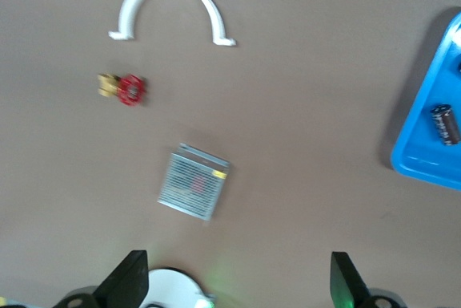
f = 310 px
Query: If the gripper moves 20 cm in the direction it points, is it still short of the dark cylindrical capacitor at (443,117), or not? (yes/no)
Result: yes
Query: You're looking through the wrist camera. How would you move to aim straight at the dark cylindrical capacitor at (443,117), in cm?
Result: right: 29.2 cm, up: 8.6 cm
